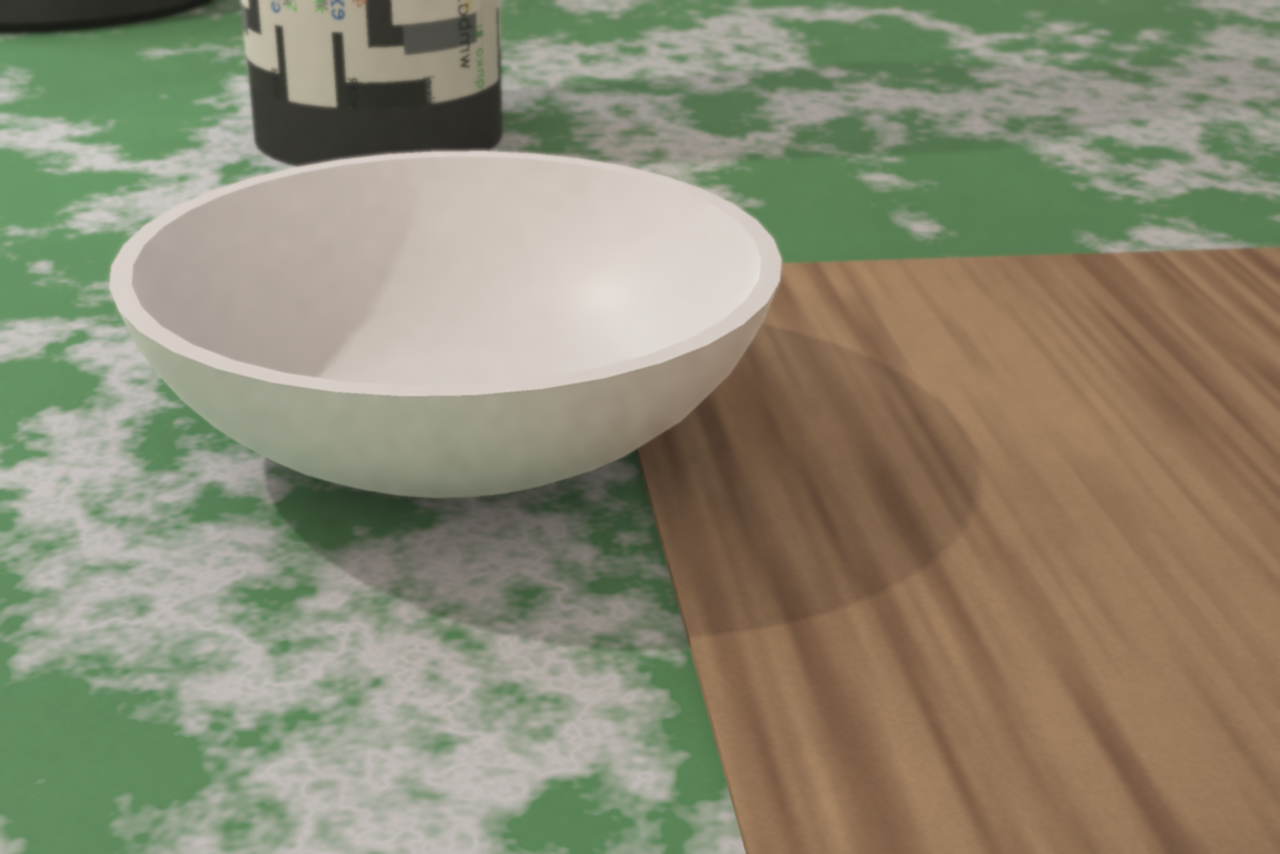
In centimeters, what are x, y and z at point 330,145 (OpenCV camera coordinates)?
(-6.8, -6.2, 36.7)

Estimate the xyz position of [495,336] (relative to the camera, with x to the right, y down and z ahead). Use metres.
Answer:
(-0.024, -0.015, 0.277)

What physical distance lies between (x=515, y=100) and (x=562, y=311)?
159mm

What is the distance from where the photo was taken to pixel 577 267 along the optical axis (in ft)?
0.921

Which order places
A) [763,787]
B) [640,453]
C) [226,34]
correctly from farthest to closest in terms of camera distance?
[226,34]
[640,453]
[763,787]

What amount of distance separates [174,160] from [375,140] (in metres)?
0.048

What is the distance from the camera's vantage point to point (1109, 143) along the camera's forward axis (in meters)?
0.398

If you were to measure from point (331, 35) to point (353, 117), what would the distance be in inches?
0.72

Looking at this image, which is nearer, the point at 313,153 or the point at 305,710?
the point at 305,710

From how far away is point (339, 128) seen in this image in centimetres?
36.5

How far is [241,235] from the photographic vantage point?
267mm

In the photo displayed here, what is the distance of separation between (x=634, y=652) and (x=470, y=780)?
0.101 ft

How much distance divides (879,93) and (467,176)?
7.12 inches

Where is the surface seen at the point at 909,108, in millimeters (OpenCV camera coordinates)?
(68, -81, 422)

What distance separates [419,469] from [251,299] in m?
0.067

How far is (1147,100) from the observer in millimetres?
432

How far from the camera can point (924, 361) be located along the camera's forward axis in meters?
0.281

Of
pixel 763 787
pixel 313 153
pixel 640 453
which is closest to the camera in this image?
pixel 763 787

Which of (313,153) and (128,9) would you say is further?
(128,9)

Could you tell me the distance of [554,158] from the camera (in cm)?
28.4

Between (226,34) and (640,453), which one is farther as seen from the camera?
(226,34)

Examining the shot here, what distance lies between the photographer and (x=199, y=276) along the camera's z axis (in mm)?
257

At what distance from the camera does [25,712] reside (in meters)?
0.193
